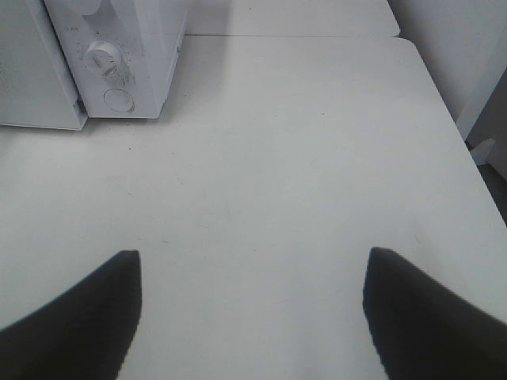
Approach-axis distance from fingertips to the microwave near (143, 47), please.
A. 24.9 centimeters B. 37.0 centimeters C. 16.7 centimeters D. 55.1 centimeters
B.
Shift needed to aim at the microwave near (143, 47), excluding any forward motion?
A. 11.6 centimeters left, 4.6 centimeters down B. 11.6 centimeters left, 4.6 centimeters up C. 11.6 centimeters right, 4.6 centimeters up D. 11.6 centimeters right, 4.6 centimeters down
B.
